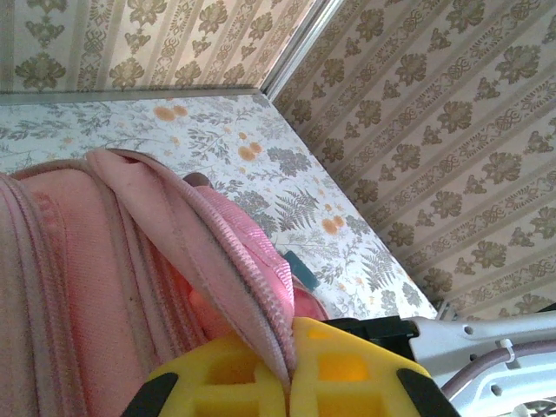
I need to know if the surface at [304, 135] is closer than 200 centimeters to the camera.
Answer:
yes
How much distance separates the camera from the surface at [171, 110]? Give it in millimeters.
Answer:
about 672 millimeters
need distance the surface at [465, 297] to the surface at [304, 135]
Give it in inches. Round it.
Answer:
about 23 inches
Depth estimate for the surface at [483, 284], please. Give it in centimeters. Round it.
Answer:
about 76 centimeters
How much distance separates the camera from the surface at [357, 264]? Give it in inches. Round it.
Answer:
about 28 inches
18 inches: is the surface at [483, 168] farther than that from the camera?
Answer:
yes
